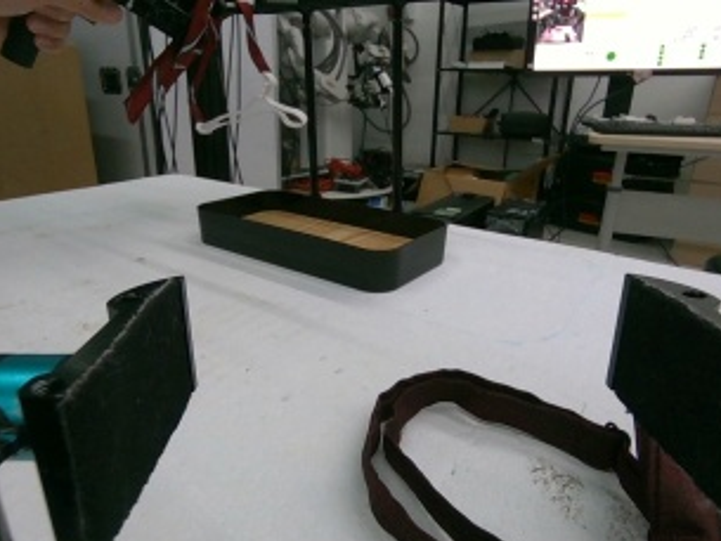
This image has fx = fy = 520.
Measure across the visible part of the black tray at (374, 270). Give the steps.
Actual size ≈ 20.0 cm
Opposite edges: (200, 216), (439, 262)
Apparent size = √((439 - 200)² + (262 - 216)²) = 243 px
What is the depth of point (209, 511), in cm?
17.0
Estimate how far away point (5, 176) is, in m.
1.751
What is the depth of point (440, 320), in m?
0.305
